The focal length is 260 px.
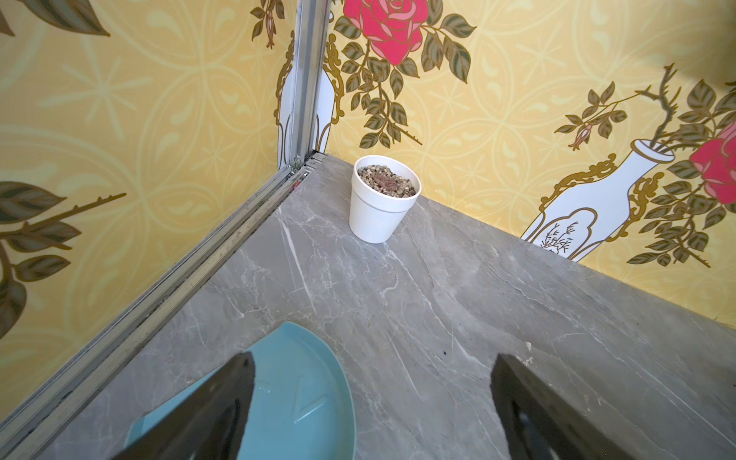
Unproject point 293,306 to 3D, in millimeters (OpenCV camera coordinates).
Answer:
(-80, 81, 268)

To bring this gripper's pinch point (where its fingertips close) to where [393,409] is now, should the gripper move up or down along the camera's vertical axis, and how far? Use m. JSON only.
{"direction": "down", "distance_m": 0.105}

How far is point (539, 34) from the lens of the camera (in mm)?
346

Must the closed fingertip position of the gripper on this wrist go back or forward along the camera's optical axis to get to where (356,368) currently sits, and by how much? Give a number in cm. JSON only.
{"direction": "forward", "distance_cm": 14.8}

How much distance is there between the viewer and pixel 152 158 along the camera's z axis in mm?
233

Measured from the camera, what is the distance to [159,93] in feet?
0.72

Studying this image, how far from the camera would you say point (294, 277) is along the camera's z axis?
0.960 ft

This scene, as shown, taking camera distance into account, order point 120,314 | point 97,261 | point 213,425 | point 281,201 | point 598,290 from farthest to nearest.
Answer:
point 598,290 → point 281,201 → point 120,314 → point 97,261 → point 213,425

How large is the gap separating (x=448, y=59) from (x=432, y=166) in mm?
163

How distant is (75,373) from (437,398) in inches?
11.89

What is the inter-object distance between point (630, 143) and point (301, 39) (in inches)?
20.36

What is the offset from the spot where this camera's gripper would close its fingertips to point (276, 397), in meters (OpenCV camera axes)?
(-0.076, 0.082, 0.112)

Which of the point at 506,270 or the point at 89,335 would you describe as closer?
the point at 89,335

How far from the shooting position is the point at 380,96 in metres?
0.44

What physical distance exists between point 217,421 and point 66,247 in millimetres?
215

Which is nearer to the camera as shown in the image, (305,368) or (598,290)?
(305,368)

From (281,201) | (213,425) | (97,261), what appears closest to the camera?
(213,425)

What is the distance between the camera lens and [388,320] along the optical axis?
11.35 inches

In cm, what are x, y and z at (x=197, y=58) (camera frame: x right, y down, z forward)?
(-16.4, -14.6, 24.3)

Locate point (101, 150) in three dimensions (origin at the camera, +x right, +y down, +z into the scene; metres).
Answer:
(-0.201, -0.051, 0.191)

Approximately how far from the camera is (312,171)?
0.46 m

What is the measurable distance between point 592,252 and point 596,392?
29.0 cm

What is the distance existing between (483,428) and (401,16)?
482 mm

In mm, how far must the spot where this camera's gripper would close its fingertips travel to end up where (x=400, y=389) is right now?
178

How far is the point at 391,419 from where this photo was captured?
223 mm

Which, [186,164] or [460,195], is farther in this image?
[460,195]

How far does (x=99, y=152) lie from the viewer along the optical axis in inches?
7.51
